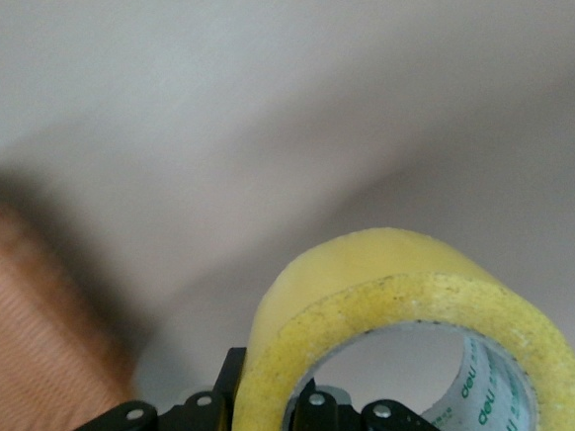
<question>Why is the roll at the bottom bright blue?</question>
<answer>It isn't blue; it's yellow.</answer>
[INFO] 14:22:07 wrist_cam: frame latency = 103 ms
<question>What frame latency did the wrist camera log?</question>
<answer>The logged frame latency was 103 ms.</answer>
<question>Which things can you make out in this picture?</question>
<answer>Tape roll, black gripper, brownish-orange ridged object, pale surface</answer>
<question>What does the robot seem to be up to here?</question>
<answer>Gripping or moving a roll of tape</answer>
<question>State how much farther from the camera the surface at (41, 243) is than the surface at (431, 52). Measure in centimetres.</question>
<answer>approximately 4.1 cm</answer>
